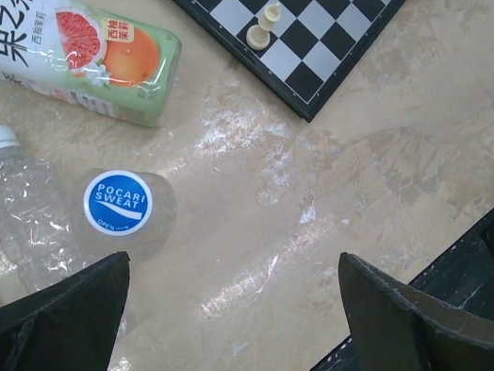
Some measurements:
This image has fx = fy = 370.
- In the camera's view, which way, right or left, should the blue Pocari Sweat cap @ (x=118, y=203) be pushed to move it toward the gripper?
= right
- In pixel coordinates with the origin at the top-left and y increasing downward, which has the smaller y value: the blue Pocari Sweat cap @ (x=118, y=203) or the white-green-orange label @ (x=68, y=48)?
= the white-green-orange label
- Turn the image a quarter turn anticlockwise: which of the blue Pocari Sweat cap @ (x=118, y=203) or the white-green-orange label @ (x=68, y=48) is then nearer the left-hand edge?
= the white-green-orange label
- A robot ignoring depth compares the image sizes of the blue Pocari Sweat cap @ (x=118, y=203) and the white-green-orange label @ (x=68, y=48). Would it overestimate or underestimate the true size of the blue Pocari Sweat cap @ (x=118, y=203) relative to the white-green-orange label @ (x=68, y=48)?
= overestimate
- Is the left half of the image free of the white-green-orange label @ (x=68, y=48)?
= no
